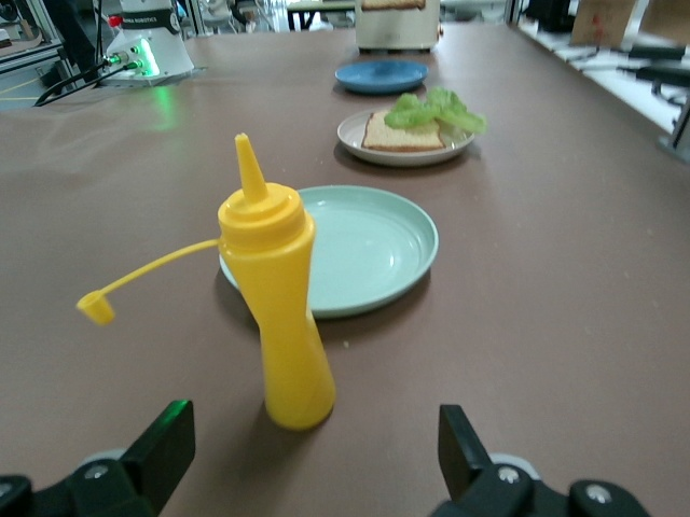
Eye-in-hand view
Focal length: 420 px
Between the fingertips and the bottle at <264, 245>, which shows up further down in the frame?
The fingertips.
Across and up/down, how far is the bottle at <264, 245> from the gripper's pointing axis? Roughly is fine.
Left: 0.02 m, then up: 0.07 m.
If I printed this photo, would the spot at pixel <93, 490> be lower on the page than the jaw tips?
Yes.
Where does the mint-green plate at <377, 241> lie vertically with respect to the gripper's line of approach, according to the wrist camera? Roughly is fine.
Up: 0.05 m.
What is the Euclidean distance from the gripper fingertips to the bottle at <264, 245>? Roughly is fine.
0.07 m.
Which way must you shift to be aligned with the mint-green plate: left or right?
Right.
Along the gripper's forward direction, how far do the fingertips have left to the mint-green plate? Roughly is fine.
0.25 m.
